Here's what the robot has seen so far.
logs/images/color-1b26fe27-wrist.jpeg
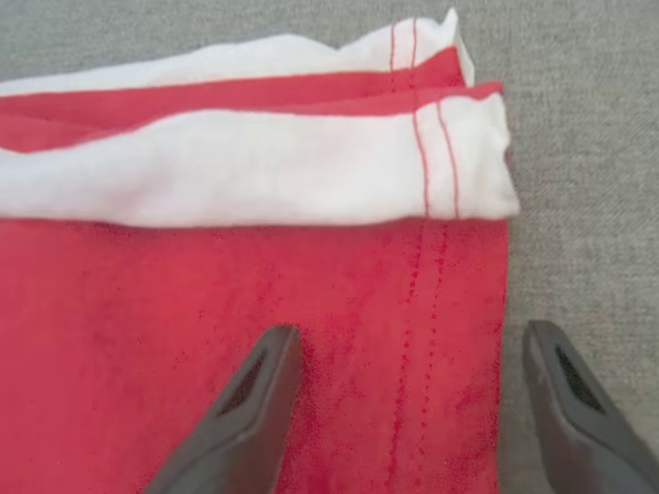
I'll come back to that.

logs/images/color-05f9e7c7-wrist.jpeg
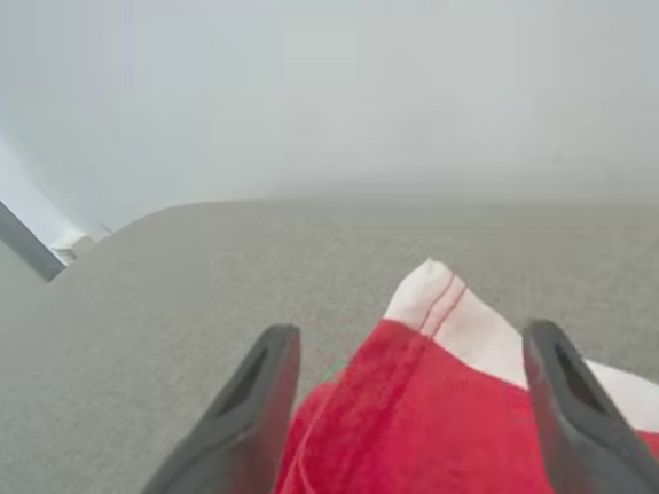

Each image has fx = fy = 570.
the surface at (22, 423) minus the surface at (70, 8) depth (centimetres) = -33.1
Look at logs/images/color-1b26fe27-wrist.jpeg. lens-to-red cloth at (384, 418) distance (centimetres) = 10.4
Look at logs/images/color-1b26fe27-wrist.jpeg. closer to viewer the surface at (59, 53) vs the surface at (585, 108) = surface at (585, 108)
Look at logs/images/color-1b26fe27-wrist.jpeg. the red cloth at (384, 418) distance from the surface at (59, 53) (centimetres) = 17.8
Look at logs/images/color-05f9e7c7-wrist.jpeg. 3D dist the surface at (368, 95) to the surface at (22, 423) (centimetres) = 38.1
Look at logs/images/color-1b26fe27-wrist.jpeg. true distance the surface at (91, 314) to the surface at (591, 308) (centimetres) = 10.4
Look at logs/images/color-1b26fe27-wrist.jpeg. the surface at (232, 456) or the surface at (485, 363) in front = surface at (232, 456)
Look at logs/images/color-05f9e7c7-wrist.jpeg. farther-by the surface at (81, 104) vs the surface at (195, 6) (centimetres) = 23.9
